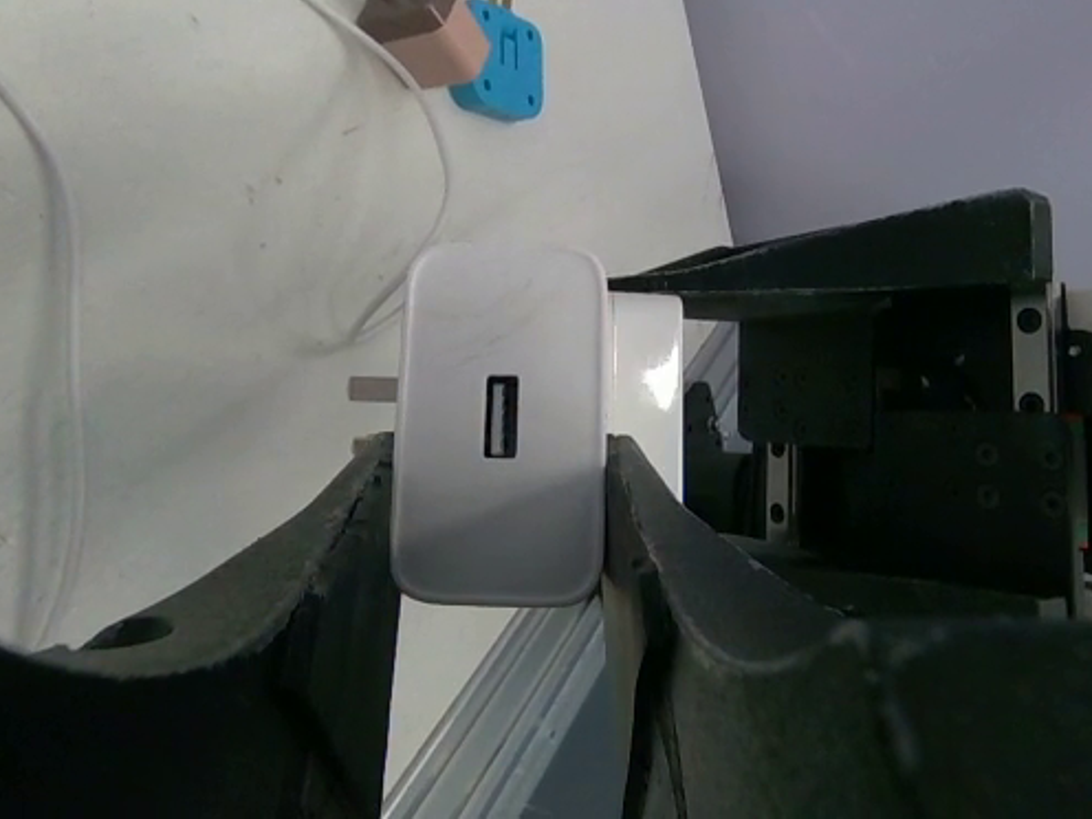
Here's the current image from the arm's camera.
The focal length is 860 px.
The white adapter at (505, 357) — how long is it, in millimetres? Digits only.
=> 51
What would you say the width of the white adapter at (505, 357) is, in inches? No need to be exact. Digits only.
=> 1
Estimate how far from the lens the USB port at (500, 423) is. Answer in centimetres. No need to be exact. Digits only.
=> 12
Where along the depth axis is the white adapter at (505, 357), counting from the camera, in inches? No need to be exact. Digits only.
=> 5
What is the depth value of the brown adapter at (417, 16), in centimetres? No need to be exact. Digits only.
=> 37
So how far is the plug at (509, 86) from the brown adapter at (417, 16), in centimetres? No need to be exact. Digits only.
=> 9
